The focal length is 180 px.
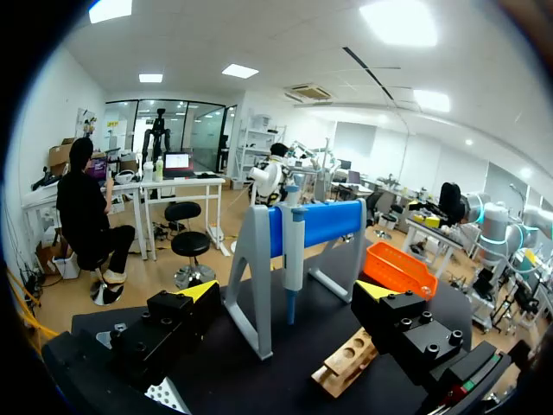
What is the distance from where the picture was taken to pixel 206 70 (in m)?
2.59

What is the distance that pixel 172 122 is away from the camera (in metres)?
4.10

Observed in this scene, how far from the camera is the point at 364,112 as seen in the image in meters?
3.74

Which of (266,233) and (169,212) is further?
(169,212)

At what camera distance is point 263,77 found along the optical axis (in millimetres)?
2981

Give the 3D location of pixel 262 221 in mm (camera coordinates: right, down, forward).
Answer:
(-28, 7, 227)

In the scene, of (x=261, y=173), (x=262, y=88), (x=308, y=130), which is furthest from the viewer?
(x=308, y=130)

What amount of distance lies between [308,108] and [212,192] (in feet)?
11.61

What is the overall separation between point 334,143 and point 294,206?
21.322 ft

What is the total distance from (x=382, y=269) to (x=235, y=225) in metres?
2.21

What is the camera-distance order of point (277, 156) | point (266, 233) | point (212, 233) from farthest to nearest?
point (277, 156) → point (212, 233) → point (266, 233)

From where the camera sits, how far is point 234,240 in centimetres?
210.5

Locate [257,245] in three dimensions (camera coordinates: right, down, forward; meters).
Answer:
(-0.034, 0.036, 0.226)

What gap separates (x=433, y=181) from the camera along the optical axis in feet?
11.73

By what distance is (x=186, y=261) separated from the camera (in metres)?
1.58

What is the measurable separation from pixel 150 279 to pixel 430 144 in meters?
6.03

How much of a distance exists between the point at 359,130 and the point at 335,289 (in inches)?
236.41

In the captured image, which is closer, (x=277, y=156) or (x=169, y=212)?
(x=169, y=212)

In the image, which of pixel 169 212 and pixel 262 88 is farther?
pixel 262 88

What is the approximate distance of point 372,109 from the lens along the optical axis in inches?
127.33

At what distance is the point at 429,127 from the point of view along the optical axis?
2842 millimetres

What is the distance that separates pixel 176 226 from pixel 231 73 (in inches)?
121.44

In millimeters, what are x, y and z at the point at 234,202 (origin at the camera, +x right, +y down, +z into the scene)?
(-948, -258, 3353)
